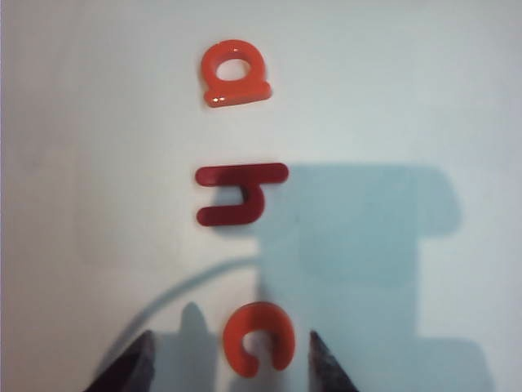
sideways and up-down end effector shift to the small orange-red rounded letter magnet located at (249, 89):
0.2 cm to the right and 4.6 cm up
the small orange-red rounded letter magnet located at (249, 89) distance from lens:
12.8 cm
